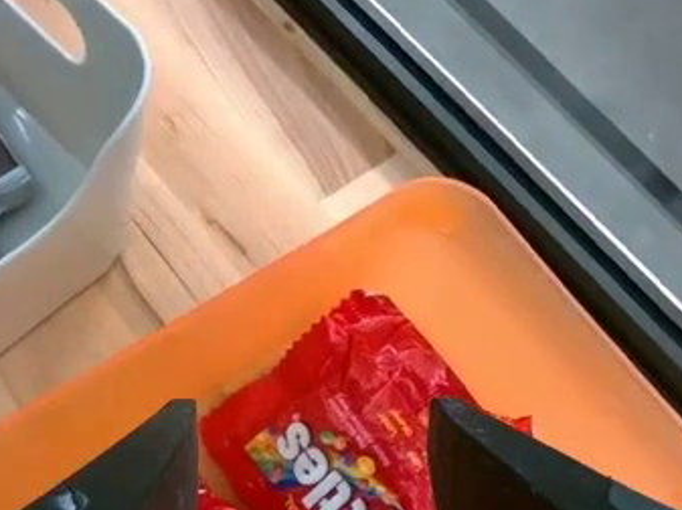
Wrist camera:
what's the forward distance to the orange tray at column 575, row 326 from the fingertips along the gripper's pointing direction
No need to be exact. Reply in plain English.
Along the gripper's pointing direction, the orange tray at column 575, row 326 lies ahead of the fingertips by 0.07 metres.
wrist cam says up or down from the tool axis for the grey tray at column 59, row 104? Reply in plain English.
Aiming the end effector at the grey tray at column 59, row 104 requires, in the camera image, a move up.
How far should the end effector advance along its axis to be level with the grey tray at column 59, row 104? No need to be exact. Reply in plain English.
The approach depth from the fingertips to the grey tray at column 59, row 104 is about 0.14 metres.
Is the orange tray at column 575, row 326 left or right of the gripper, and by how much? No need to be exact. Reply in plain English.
Relative to the jaws, the side-to-side position of the orange tray at column 575, row 326 is 0.07 metres right.
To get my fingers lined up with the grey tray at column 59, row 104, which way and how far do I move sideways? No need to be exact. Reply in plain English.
Measured left/right from the fingertips, the grey tray at column 59, row 104 sits 0.08 metres left.
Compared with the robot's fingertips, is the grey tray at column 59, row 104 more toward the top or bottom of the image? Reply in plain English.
The grey tray at column 59, row 104 is closer to the top edge than the robot's fingertips.
